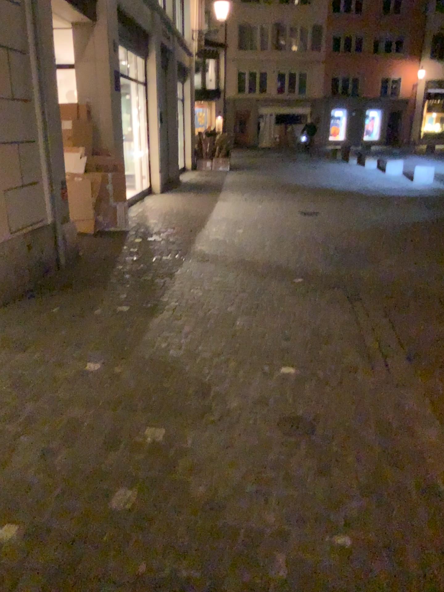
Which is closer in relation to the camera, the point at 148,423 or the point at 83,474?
the point at 83,474

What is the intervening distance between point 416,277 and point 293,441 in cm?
313

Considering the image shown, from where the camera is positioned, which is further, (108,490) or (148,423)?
(148,423)

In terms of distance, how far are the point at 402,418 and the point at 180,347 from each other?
145 cm

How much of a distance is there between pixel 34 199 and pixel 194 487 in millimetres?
3270

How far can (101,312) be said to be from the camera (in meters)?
3.83

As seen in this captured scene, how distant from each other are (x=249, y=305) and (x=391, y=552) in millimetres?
2532

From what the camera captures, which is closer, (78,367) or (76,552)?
(76,552)

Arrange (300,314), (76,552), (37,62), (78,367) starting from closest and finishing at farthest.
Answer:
(76,552)
(78,367)
(300,314)
(37,62)

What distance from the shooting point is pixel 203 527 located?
177 centimetres

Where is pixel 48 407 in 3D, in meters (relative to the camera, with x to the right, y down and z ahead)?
(-0.88, 0.60, 2.49)

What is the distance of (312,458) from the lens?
7.09 feet

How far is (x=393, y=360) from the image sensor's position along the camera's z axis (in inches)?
124

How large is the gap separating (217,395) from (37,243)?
2.60m

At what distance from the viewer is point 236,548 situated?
5.54ft

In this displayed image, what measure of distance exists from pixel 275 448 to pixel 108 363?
125 centimetres

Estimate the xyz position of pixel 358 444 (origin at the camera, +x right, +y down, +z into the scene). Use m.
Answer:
(0.64, 0.72, 2.27)

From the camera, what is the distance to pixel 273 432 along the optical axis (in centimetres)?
234

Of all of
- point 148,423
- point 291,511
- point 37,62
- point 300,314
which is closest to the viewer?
point 291,511

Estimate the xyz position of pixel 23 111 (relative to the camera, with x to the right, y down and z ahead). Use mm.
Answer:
(-1663, -1500, 4094)

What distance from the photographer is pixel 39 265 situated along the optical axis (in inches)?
176

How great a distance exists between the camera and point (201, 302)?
408 cm

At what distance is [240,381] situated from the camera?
282 centimetres
